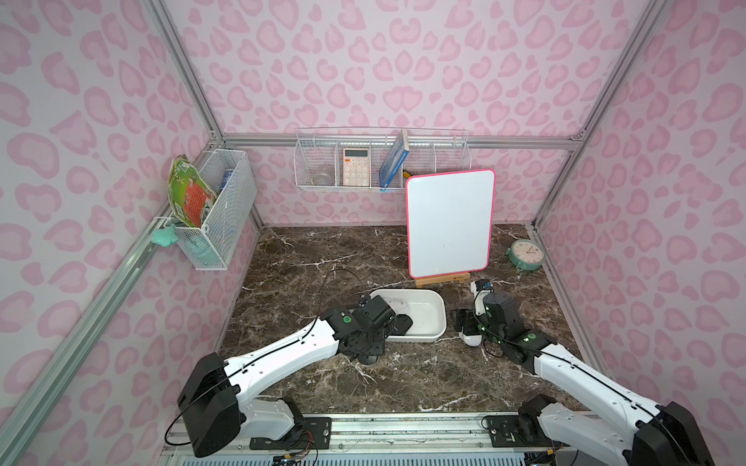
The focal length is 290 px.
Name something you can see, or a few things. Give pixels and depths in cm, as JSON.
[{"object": "wooden whiteboard stand", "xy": [453, 278], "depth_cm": 99.8}, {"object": "pink framed whiteboard", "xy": [450, 215], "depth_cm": 90.6}, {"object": "mint green alarm clock", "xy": [525, 254], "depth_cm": 109.0}]
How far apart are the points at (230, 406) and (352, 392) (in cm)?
48.1
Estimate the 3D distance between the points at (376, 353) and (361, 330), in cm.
17.3
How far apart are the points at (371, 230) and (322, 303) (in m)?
0.377
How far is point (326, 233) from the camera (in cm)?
121.1
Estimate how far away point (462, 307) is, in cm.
76.3
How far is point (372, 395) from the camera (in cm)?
81.4
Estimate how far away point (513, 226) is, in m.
1.226
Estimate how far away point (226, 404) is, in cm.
39.1
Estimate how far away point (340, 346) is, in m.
0.540
